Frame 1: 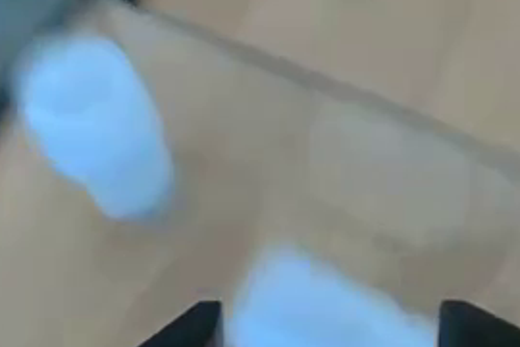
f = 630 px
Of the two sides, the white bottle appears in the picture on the left.
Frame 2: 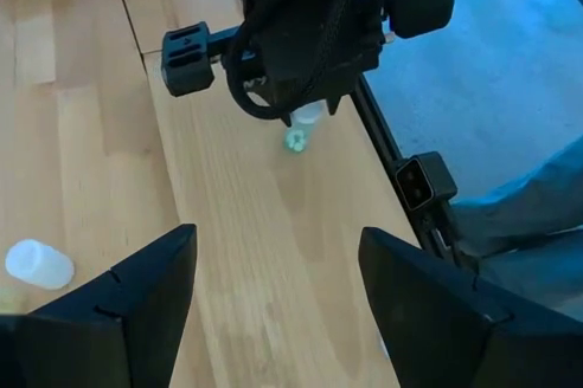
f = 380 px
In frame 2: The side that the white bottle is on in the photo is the left.
